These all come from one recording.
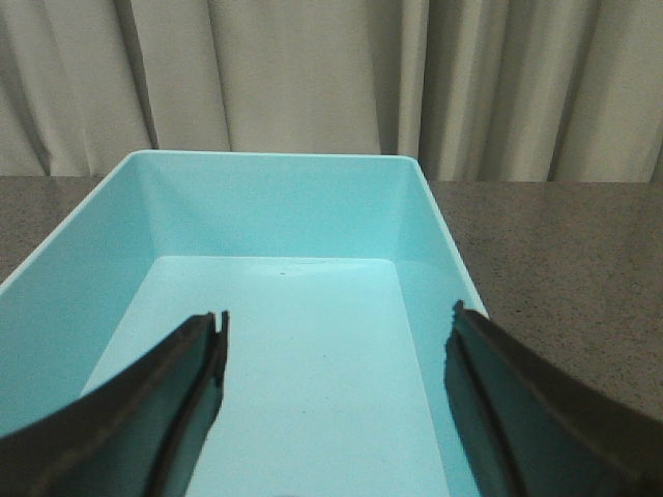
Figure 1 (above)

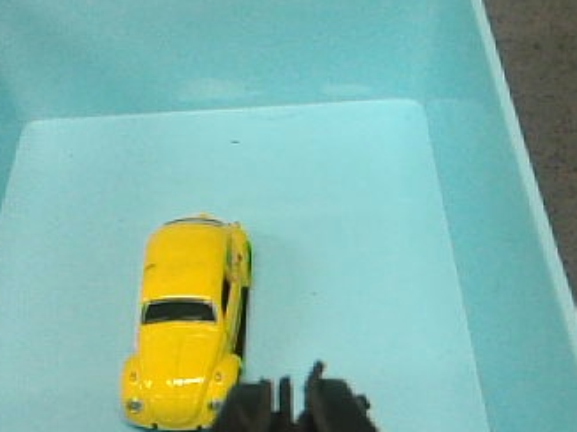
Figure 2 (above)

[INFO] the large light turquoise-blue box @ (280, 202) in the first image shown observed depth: 0.45 m.
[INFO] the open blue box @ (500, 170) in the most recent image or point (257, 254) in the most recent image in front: The open blue box @ (500, 170) in the most recent image.
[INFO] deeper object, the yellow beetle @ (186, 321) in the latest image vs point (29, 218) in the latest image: Point (29, 218) in the latest image.
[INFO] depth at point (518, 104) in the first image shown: 0.63 m.
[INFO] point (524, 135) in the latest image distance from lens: 0.46 m.
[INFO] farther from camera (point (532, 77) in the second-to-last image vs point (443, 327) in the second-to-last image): Point (532, 77) in the second-to-last image.
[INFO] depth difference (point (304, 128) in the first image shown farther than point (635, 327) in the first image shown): 0.20 m.
